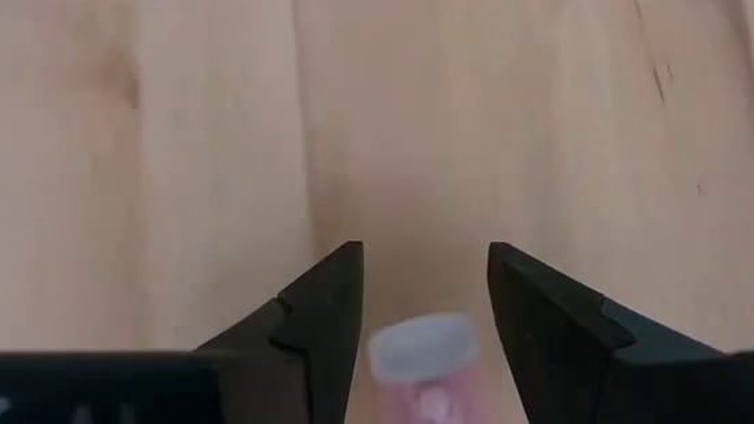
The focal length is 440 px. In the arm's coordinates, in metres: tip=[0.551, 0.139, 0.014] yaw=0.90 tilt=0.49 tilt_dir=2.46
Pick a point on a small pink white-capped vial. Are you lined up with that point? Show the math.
Small pink white-capped vial: at (424, 348)
Going straight down, the gripper lands at: (429, 254)
Gap right in the picture ≈ -0.002 m
Gap up in the picture ≈ -0.025 m
Picture right, in the arm's axes = (cos(yaw), sin(yaw)) = (cos(0.90), sin(0.90)) = (0.622, 0.783)
Picture up, in the arm's axes = (-sin(yaw), cos(yaw)) = (-0.783, 0.622)
Move = gap right × picture right + gap up × picture up = -0.002 × (0.622, 0.783) + (-0.025) × (-0.783, 0.622) = (0.018, -0.017) m
New position = tip + move = (0.551, 0.139) + (0.018, -0.017) = (0.569, 0.122) m
Length of the move = √(0.018² + (-0.017)²) = 0.025 m
Lined up (within 0.02 m)? 0.025 ≥ 0.02, so no
